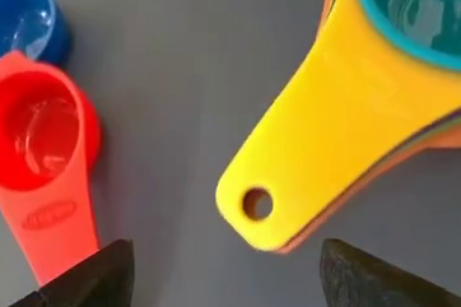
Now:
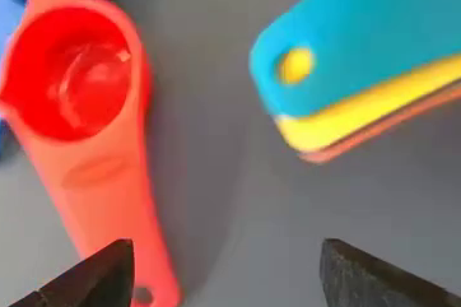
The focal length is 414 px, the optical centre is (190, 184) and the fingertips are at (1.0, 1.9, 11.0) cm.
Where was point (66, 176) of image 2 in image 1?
[27, 219]
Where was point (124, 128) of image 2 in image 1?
[72, 177]
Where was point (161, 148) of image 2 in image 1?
[112, 190]
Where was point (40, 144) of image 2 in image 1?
[3, 193]
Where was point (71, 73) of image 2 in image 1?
[33, 127]
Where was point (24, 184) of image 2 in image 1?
out of view
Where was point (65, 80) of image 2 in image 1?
[27, 134]
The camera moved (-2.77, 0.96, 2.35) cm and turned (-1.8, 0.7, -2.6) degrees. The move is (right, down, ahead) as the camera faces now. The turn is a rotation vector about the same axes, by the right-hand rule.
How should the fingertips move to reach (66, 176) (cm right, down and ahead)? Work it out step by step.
Match in image 1: (27, 219)
Lens distortion: small
With the camera's turn undone = (27, 219) rotated by (1.8, -0.7, 2.6) degrees = (20, 199)
Shift in x = 20 − 66 = -46 px
Pixels from centre = 20 − 190 = -170 px
Depth = (focal length × move right − pixels from centre × move ahead) / shift = (414 × (-2.77) − (-170) × 2.35) / (-46) = (-1146.78 − (-399.5)) / (-46) = -747.28 / (-46) = 16.2 cm
Right of the camera = (x − centre x) × depth / focal length = (66 − 190) × 16.2 / 414 = -4.9 cm
Down from the camera = (y − centre y) × depth / focal length = (176 − 184) × 16.2 / 414 = -0.3 cm
From the fingertips = (right, down, depth) − fingertips = (-4.9, -0.3, 16.2) − (1.0, 1.9, 11.0) = (-5.9, -2.2, 5.2) cm
Between the fingers? no
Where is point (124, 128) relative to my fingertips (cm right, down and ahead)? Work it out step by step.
Match in image 1: (72, 177)
Lens distortion: small
With the camera's turn undone = (72, 177) rotated by (1.8, -0.7, 2.6) degrees = (67, 158)
Shift in x = 67 − 124 = -57 px
Pixels from centre = 67 − 190 = -123 px
Depth = (focal length × move right − pixels from centre × move ahead) / shift = (414 × (-2.77) − (-123) × 2.35) / (-57) = (-1146.78 − (-289.05)) / (-57) = -857.73 / (-57) = 15.0 cm
Right of the camera = (x − centre x) × depth / focal length = (124 − 190) × 15.0 / 414 = -2.4 cm
Down from the camera = (y − centre y) × depth / focal length = (128 − 184) × 15.0 / 414 = -2.0 cm
From the fingertips = (right, down, depth) − fingertips = (-2.4, -2.0, 15.0) − (1.0, 1.9, 11.0) = (-3.4, -3.9, 4.0) cm
Between the fingers? no
